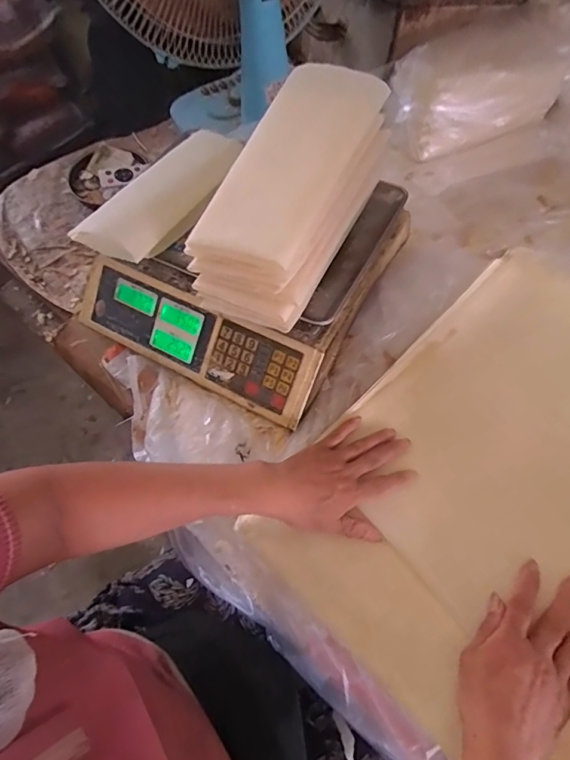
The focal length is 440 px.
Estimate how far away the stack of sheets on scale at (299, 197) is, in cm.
45.5
